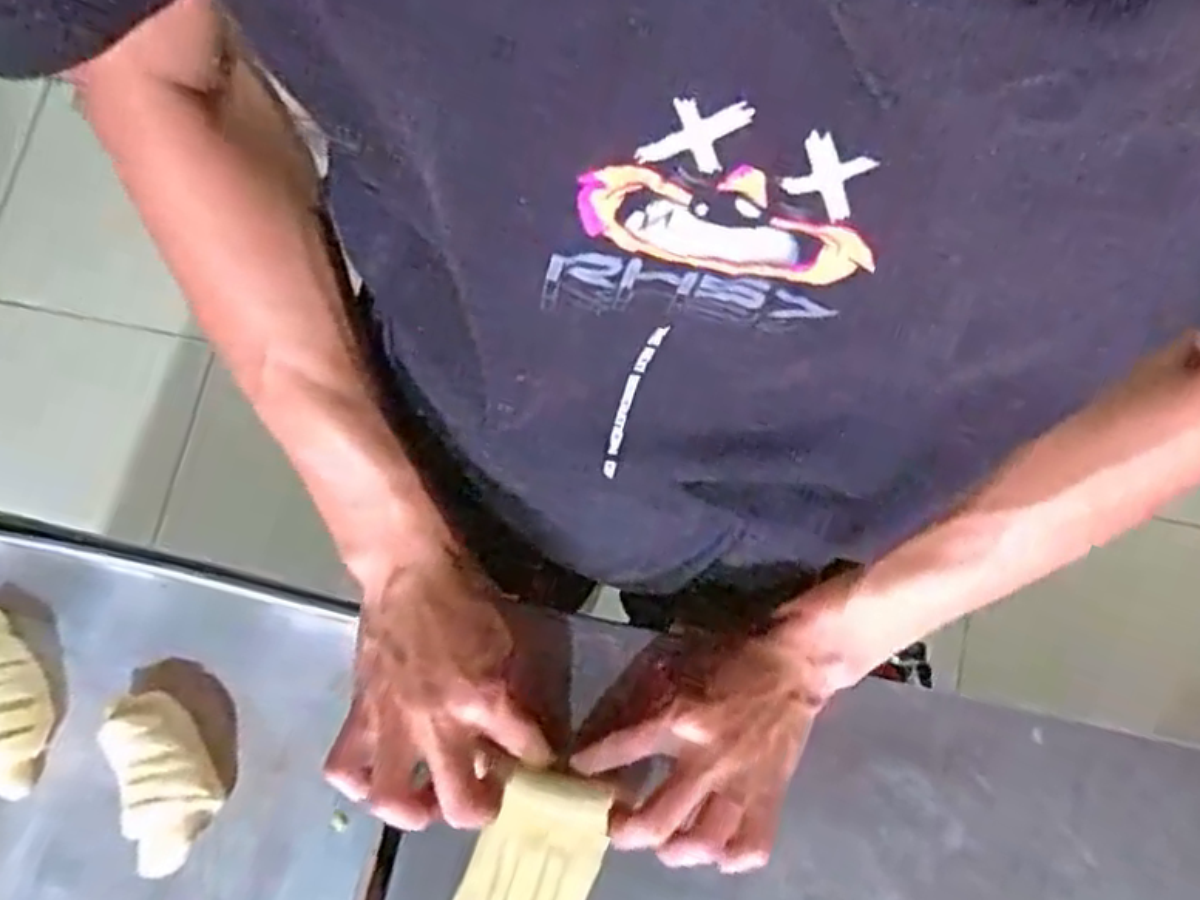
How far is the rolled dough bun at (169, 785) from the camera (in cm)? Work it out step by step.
Endpoints: (122, 696), (186, 861)
Real span ≈ 9.1 cm
Apparent span = √((186 - 122)² + (861 - 696)²) = 177 px
Focal length ≈ 940 px
Depth = focal length × real span / apparent span = 940 × 9.1 / 177 = 48.3 cm
